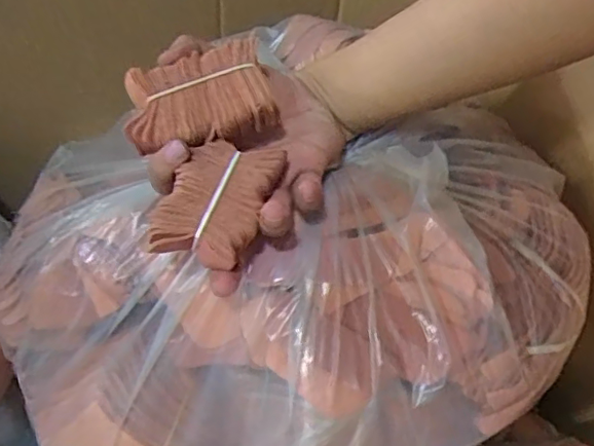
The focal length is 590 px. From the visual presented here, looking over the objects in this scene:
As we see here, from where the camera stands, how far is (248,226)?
0.324 m

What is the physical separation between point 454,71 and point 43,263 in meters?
0.297

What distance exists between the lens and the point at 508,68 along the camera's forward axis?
361mm

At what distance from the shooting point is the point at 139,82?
0.341 metres

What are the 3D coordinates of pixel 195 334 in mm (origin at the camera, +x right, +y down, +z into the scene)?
(-65, 71, 379)

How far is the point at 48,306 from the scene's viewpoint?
405mm

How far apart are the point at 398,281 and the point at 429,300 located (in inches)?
0.85

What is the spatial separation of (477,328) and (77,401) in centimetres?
27.1

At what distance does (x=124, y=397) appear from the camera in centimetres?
39.0

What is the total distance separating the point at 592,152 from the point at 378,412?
31.7cm

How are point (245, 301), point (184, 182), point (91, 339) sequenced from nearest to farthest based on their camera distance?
point (184, 182)
point (245, 301)
point (91, 339)

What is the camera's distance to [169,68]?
1.136ft

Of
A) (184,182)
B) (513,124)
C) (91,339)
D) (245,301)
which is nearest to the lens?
(184,182)

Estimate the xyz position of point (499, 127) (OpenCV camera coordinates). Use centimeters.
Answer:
(18.0, -8.4, 52.6)

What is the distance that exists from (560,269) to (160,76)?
0.903 feet

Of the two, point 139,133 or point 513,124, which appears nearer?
point 139,133

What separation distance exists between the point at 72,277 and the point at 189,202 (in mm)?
125

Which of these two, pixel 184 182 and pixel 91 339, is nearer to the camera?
pixel 184 182

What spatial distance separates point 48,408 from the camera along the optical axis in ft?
1.396

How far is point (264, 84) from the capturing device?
0.341 metres

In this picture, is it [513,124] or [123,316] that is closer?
[123,316]

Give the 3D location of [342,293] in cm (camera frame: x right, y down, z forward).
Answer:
(2.7, 4.2, 35.3)

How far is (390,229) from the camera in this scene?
1.200 ft
